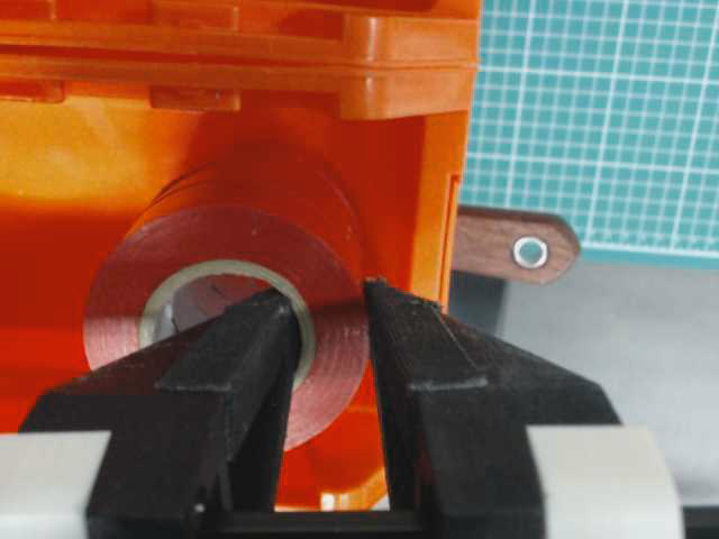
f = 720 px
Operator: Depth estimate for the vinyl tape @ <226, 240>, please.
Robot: It's roughly 15.4 cm from the lens.
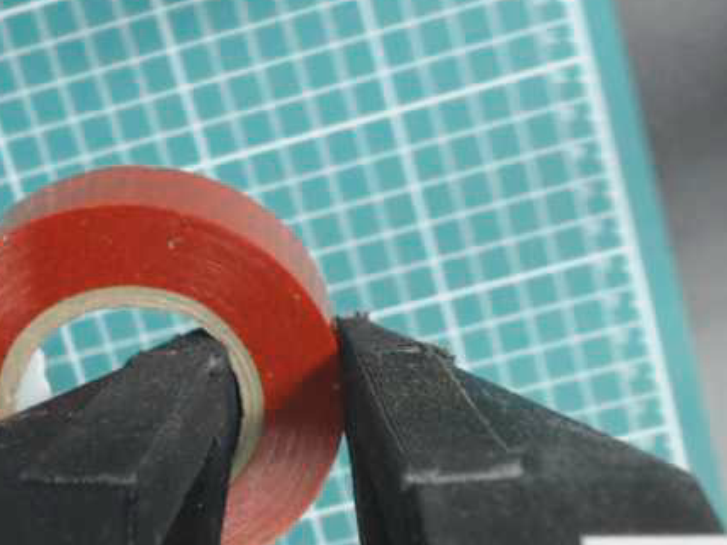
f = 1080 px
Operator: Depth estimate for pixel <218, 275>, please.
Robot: It's roughly 14.6 cm from the lens.
